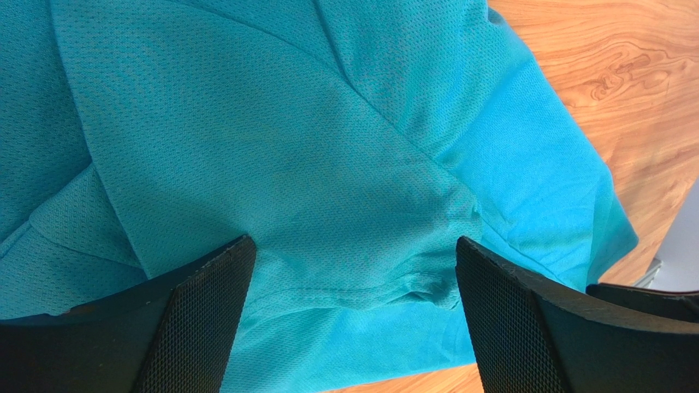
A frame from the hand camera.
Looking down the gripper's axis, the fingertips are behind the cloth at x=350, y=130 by 3.5 cm.
